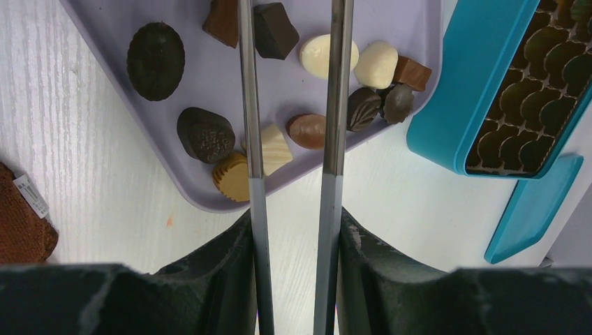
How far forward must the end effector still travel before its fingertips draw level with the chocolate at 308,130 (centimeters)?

6.5 cm.

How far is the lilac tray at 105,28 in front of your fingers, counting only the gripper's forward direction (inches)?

2.3 in.

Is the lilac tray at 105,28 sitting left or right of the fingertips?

Left.

